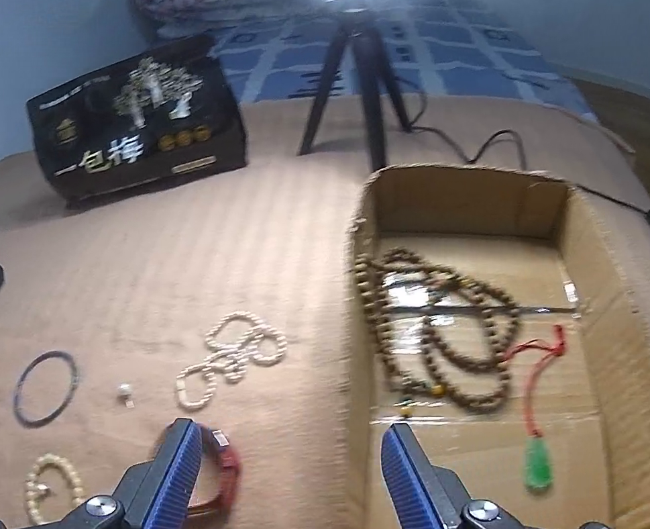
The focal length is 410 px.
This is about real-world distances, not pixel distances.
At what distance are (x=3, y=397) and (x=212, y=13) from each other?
1.059 meters

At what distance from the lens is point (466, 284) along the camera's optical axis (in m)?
0.279

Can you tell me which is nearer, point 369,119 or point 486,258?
point 486,258

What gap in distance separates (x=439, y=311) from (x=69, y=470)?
287mm

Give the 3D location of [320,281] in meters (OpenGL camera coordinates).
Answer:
(-0.003, -0.013, -0.319)

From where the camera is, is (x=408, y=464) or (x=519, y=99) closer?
(x=408, y=464)

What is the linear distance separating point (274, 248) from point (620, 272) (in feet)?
0.887

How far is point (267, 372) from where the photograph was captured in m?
0.268

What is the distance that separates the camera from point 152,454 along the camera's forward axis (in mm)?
232

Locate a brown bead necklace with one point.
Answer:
(444, 336)

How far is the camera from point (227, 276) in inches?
13.13

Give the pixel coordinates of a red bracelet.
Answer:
[226,474]

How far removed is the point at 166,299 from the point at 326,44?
675mm

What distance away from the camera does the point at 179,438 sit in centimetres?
9.9

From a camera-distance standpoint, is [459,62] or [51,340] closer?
[51,340]

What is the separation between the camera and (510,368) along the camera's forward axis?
9.68 inches

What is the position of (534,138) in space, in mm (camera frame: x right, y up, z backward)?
(257, 160, -445)

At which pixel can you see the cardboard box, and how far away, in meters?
[618, 282], 0.219 meters

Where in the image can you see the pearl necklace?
(236, 353)

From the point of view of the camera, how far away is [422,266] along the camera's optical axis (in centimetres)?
29.8

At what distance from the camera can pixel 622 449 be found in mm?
181
